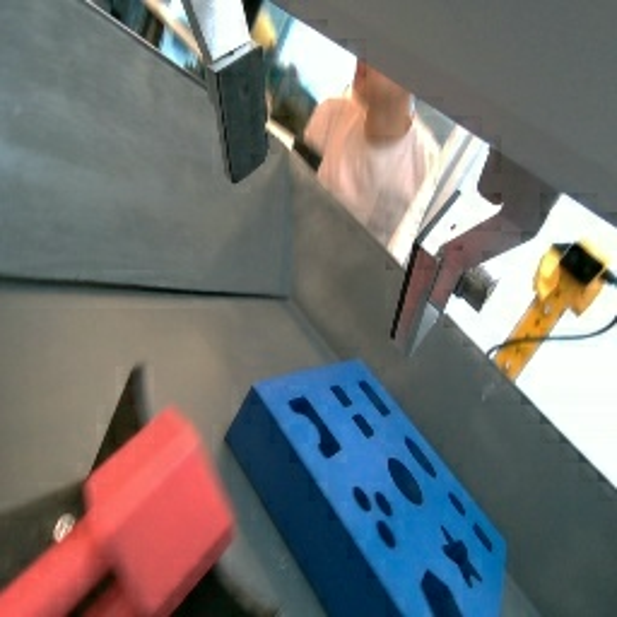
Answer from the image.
The depth of the spot at (203, 398) is thirty-five centimetres.
Measured from the camera, the farther of the spot at (189, 504) and the spot at (473, 476) is the spot at (473, 476).
The spot at (203, 232) is at a depth of forty-seven centimetres.
The spot at (415, 386) appears at a camera distance of fifty-five centimetres.
From the spot at (394, 348) to the spot at (203, 398) it is thirty-two centimetres.
The Euclidean distance from the spot at (473, 476) to the spot at (189, 504) measures forty-seven centimetres.
Judging by eye, the spot at (302, 59) is two hundred ninety centimetres from the camera.
